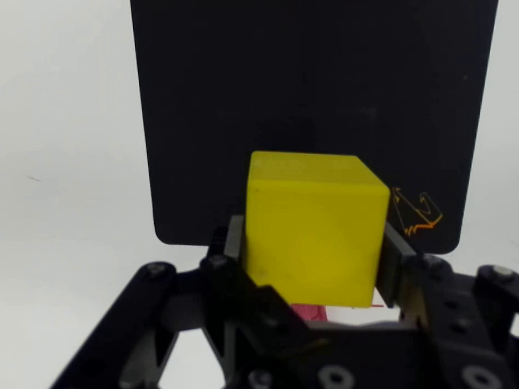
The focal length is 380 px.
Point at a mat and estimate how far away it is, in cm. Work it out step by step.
Pixel: (313, 74)
Edges: (143, 122), (478, 122)
Size in the image = 478 - 143 = 335 px
Real size ≈ 37.1 cm
Distance from the camera = focal length · real size / size in the image = 380 · 37.1 / 335 = 42.1 cm
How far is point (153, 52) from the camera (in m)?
0.432
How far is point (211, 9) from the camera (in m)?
0.408
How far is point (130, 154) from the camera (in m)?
0.476
